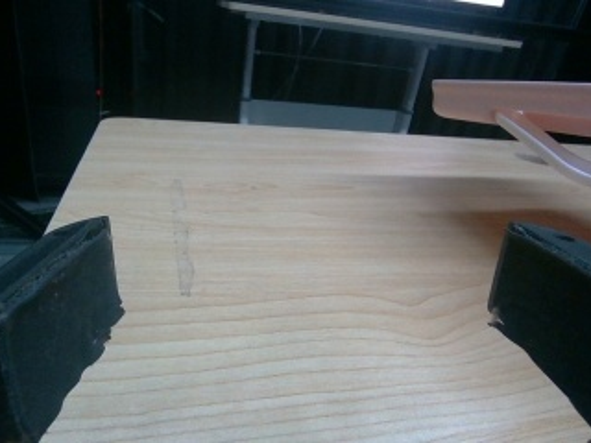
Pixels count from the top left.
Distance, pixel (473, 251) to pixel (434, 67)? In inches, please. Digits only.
62.8
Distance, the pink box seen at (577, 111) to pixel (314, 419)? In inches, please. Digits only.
10.0
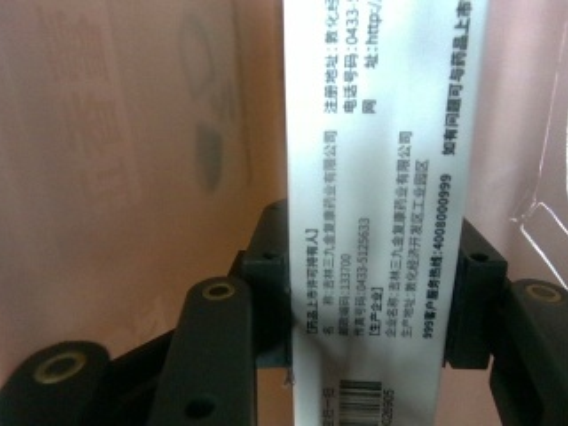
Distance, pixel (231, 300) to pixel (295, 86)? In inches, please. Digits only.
1.6
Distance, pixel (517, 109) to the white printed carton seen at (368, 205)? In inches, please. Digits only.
4.0
